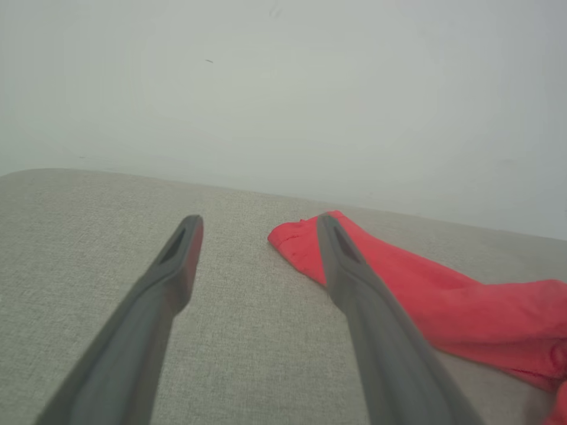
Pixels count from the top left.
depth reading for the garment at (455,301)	23.9 cm
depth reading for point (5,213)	29.9 cm
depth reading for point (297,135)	58.7 cm
